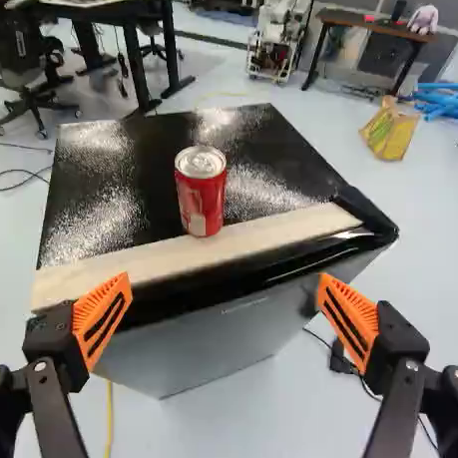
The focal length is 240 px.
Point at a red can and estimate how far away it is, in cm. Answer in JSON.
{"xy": [200, 194], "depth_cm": 26.1}
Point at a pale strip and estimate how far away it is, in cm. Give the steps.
Pixel: (270, 235)
Opposite edges: (31, 291), (354, 217)
Size in pixels = √((354 - 31)² + (291 - 217)²) = 331 px
Physical size ≈ 42.8 cm
Depth = focal length × physical size / size in pixels = 240 × 42.8 / 331 = 31.0 cm
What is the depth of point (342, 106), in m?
2.451
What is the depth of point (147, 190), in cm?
36.8
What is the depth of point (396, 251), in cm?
133.2
